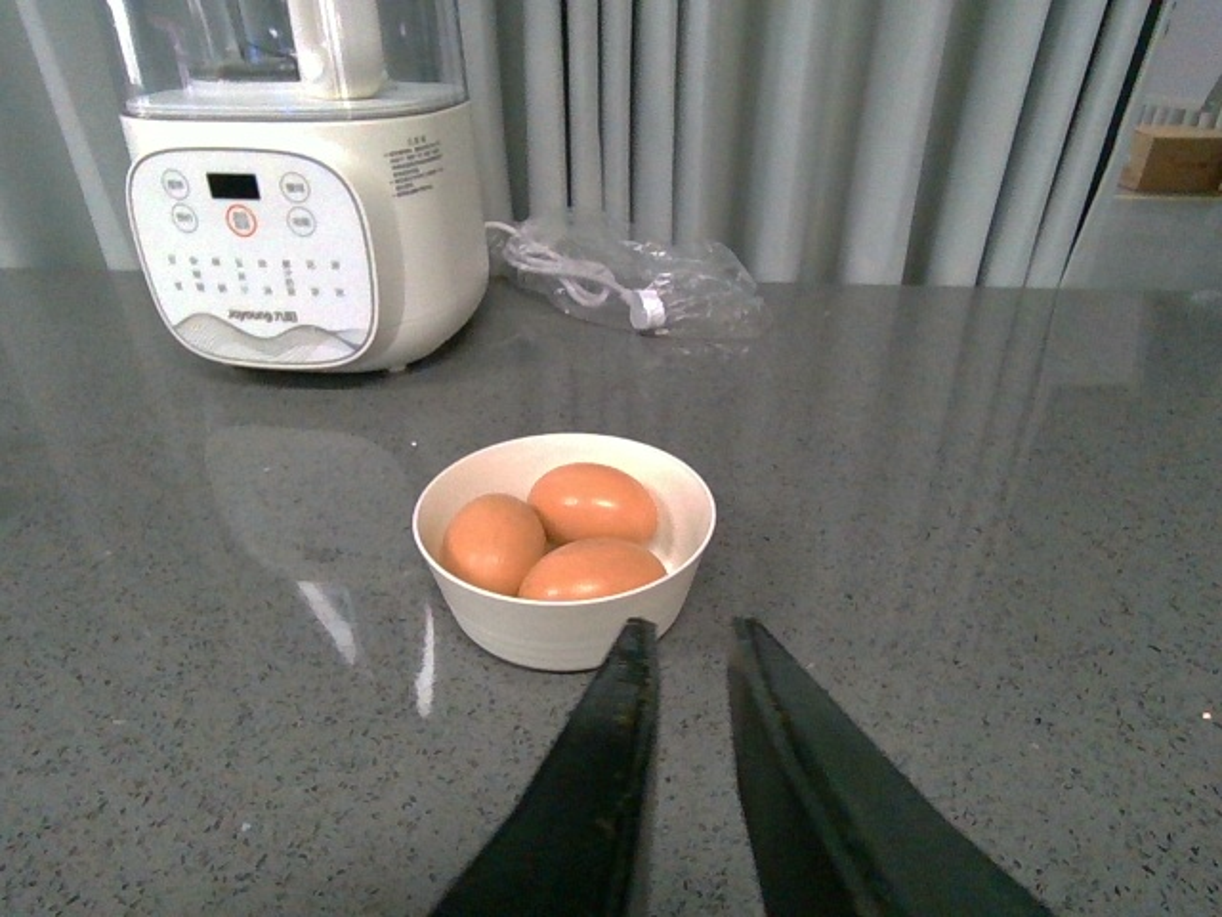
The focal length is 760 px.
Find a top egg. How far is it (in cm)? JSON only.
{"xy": [583, 497], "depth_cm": 32.4}
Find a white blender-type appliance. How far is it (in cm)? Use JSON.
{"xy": [302, 180], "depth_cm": 42.7}
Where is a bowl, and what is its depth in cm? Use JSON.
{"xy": [537, 635], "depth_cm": 26.8}
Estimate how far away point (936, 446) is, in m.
0.448
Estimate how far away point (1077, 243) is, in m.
0.705
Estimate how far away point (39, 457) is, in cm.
42.9
